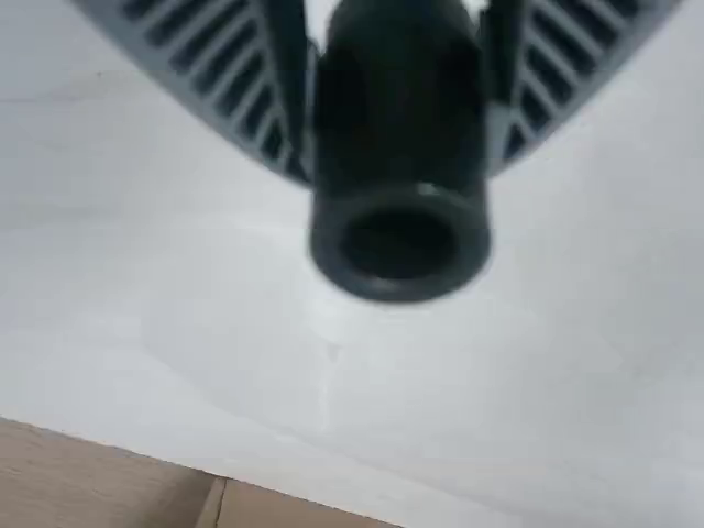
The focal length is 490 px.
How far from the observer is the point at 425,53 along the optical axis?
6.1 centimetres

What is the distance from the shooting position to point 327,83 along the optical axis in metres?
0.065

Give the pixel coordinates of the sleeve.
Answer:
[399,237]

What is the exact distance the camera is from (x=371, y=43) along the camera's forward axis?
6.3cm

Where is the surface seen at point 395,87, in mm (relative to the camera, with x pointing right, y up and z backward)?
(4, 21, -59)

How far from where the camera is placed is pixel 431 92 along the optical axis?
0.194ft

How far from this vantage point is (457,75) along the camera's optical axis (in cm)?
6.1

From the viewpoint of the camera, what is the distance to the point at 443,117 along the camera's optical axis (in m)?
0.059

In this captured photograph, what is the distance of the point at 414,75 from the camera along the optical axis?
0.196ft

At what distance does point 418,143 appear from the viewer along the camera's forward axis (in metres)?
0.057

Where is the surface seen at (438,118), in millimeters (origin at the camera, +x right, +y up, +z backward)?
(9, 17, -58)
